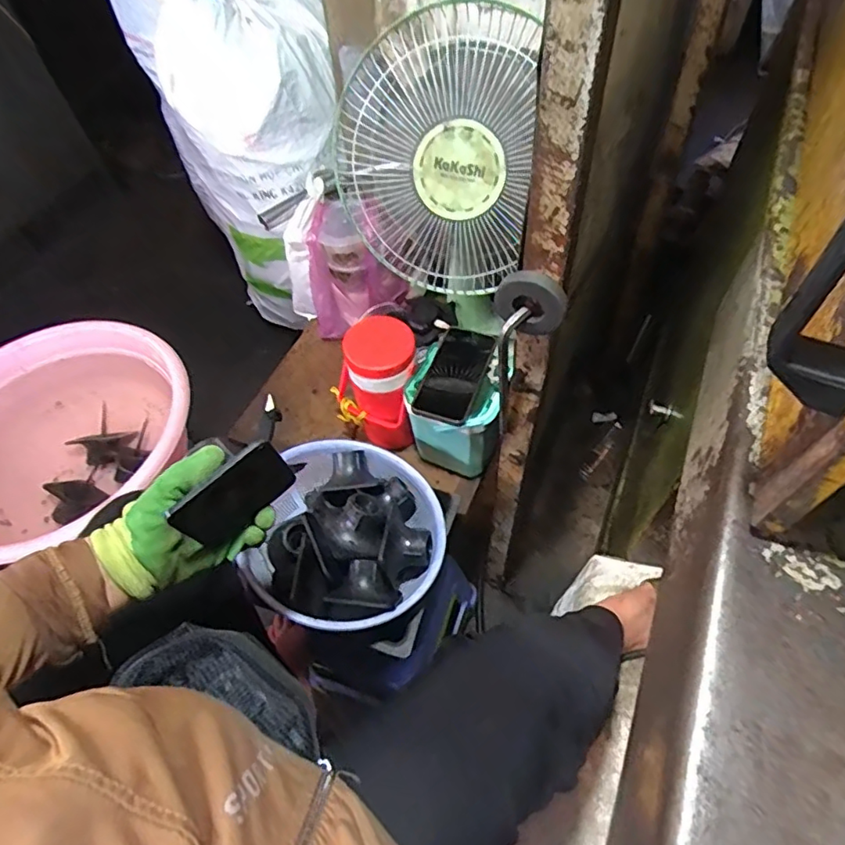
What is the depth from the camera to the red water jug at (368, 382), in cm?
86.0
